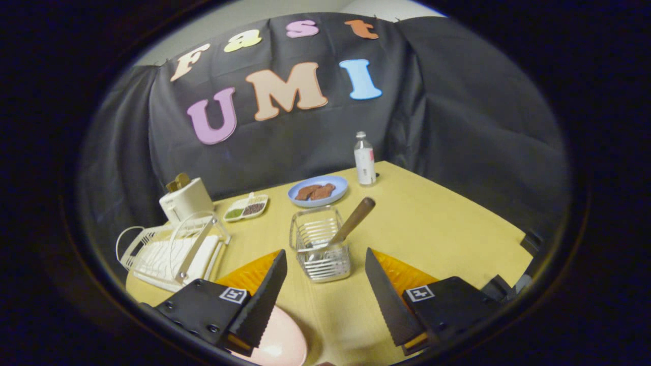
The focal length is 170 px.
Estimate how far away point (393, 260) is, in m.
0.115
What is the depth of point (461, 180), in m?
0.703
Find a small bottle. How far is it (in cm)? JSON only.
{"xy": [364, 159], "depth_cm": 50.8}
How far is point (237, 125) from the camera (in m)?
0.678
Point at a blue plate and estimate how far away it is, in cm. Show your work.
Position in the image: (339, 183)
Endpoints: (289, 198), (347, 185)
Size in the image = sqrt((347 - 289)^2 + (198 - 185)^2) = 59 px
Actual size ≈ 20.2 cm
Depth = focal length * actual size / size in the image = 170 * 20.2 / 59 = 58.2 cm
